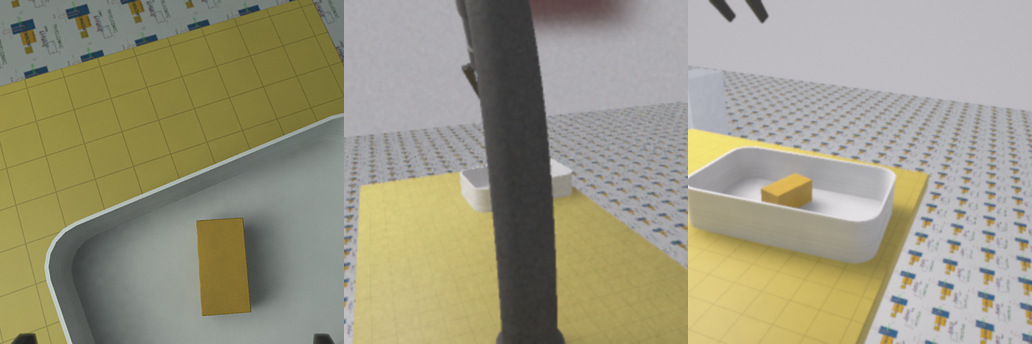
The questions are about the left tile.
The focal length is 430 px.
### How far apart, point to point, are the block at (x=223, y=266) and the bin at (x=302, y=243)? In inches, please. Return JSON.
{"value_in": 3.2}

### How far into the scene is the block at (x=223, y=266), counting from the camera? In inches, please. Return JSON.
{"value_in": 12.2}

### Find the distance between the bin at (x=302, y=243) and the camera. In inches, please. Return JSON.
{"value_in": 13.7}

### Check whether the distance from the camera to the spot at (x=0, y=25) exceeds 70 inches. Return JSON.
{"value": false}

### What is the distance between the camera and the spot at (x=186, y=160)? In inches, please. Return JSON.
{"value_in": 14.8}

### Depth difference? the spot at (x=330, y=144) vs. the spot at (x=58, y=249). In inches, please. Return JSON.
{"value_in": 2.1}

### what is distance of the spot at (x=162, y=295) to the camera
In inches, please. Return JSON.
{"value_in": 13.5}

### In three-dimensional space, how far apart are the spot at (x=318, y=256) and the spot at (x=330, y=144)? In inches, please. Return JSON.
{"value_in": 3.9}

